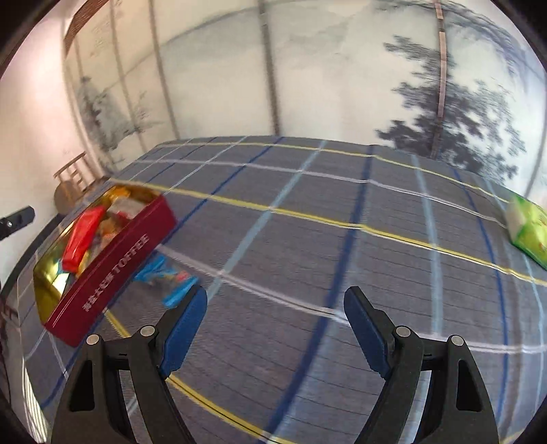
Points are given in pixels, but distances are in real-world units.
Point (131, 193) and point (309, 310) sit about 0.316 metres from each other.
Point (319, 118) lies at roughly 0.550 metres from the camera.
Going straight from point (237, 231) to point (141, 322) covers 0.150 metres.
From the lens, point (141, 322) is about 0.161 metres away.
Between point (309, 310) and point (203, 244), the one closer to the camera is point (309, 310).
